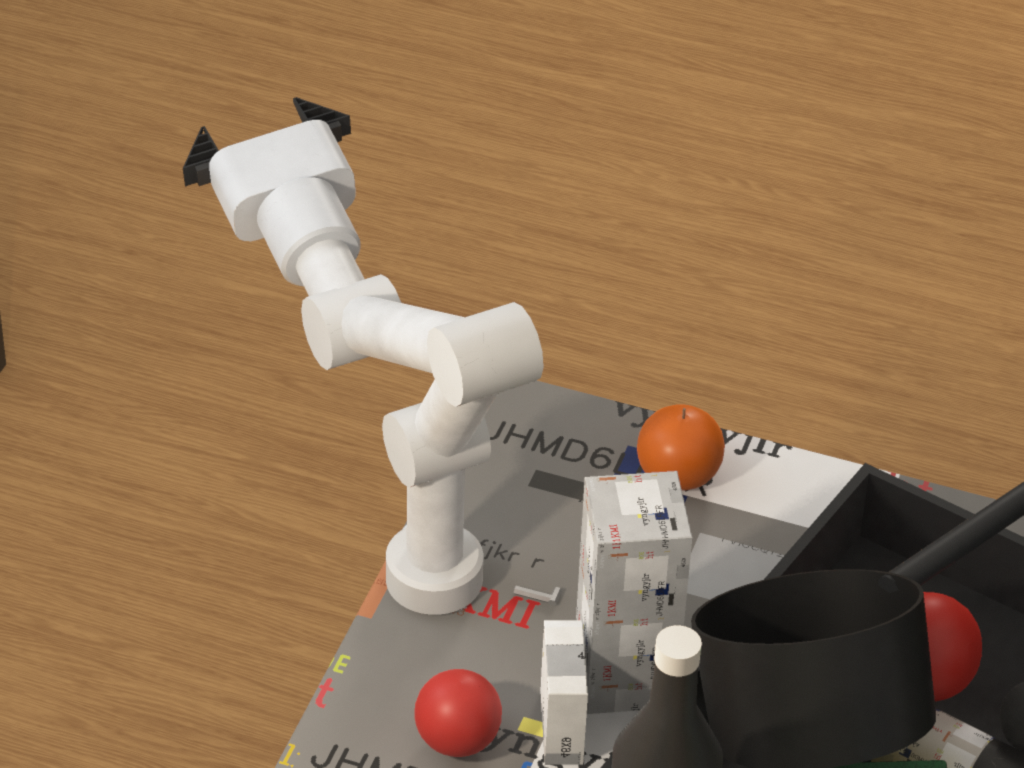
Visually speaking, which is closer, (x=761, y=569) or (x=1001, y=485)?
(x=761, y=569)

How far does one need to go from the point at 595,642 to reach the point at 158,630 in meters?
1.19

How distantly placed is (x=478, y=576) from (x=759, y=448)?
299mm

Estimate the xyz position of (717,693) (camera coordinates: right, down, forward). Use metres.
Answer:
(0.148, 0.222, 2.202)

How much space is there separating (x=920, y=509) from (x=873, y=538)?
2.60 inches

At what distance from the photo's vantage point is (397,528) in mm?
3543

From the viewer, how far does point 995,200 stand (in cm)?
401.5

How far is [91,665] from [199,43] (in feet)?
3.77

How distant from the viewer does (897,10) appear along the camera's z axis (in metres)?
4.32

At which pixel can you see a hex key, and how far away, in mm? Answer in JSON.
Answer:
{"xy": [539, 595], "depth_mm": 2458}

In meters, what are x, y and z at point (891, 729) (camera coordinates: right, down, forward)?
(0.269, 0.245, 2.175)

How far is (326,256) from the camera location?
243.2 centimetres

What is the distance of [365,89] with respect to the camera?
4.15 meters

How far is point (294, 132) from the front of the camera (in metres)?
2.50

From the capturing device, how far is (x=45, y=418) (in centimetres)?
366.2

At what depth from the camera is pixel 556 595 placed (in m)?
2.46

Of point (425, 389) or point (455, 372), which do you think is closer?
point (455, 372)

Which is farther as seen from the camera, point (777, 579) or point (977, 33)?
point (977, 33)

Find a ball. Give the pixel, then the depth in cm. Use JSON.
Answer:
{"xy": [458, 713], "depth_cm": 229.5}
